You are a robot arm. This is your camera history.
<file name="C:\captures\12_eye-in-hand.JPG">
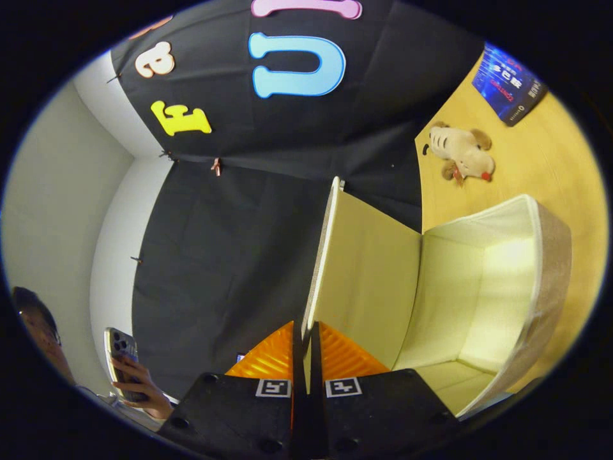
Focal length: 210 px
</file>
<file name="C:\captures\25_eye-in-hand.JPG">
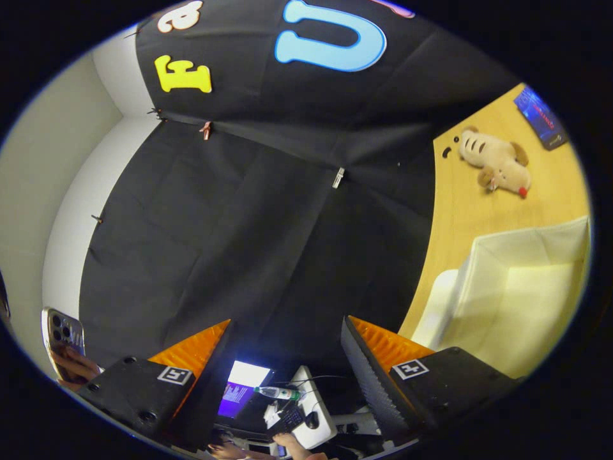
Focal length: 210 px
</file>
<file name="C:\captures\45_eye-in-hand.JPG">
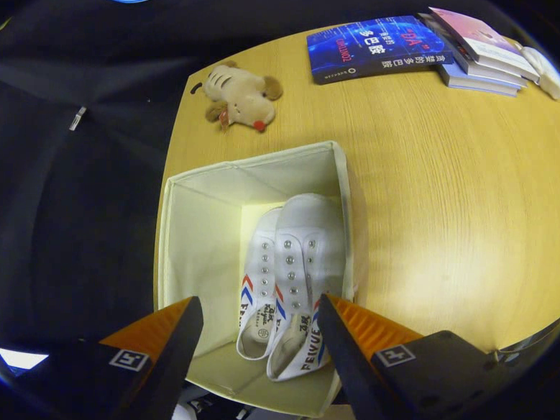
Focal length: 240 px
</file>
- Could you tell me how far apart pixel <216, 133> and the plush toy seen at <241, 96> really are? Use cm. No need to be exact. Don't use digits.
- fourteen centimetres
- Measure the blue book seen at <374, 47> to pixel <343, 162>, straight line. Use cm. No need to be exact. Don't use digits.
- thirty-three centimetres
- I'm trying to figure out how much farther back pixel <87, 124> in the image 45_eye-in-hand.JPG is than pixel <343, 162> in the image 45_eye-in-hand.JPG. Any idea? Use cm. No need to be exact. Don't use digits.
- forty-six centimetres
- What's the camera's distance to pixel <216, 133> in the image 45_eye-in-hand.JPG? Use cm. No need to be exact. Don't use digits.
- forty-nine centimetres
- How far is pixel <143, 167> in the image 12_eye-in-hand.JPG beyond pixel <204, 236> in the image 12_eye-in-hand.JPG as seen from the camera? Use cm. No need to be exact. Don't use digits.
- twenty centimetres
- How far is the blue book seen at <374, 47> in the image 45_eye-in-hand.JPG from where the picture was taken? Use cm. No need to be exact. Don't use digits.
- twenty-nine centimetres
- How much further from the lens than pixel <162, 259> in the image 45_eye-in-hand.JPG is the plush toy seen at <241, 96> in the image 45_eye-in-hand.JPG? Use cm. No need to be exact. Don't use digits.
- thirteen centimetres
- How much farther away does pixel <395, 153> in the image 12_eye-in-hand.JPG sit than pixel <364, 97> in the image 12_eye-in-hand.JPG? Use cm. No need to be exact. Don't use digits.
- twenty-eight centimetres
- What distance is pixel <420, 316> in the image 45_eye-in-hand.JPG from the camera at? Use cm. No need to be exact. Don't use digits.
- twenty-five centimetres
